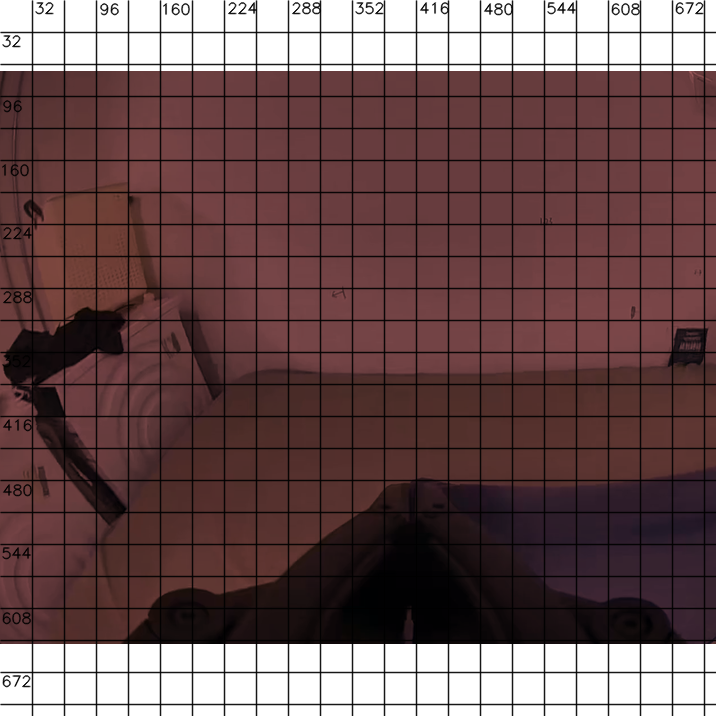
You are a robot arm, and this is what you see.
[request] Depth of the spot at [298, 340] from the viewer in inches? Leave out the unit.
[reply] 45
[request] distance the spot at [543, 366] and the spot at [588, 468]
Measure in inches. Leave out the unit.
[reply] 19
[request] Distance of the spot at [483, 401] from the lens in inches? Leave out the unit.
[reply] 33
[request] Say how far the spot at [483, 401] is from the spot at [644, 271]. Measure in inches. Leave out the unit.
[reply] 27
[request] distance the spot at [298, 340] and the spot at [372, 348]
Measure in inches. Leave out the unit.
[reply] 11
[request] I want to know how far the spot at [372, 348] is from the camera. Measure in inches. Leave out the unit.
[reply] 43
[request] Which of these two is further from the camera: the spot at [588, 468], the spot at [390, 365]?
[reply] spot at [390, 365]
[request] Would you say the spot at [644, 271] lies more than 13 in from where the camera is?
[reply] Yes.
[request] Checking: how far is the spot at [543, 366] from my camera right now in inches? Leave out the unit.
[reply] 37
